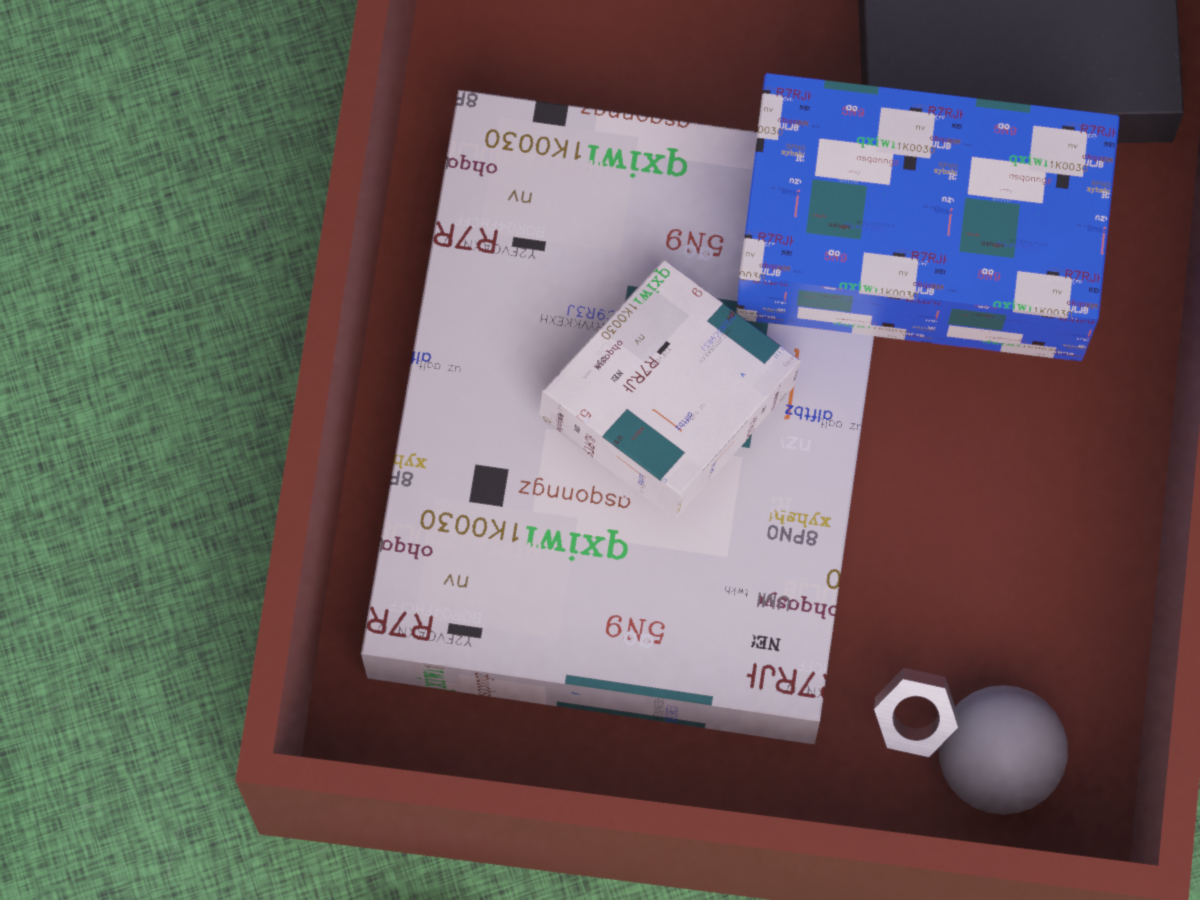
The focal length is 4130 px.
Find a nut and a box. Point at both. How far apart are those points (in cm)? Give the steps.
Nut: pixel (916, 736), depth ≈ 180.4 cm
Box: pixel (927, 217), depth ≈ 179.6 cm
Gap in the image plane ≈ 22.6 cm
Depth gap = 180.4 − 179.6 = 0.8 cm
Total distance = √(gap in the image plane² + depth gap²) = √(22.6² + 0.8²) = 22.6 cm
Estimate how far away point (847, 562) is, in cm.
187.5
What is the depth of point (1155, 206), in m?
1.92
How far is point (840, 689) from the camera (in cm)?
185.8
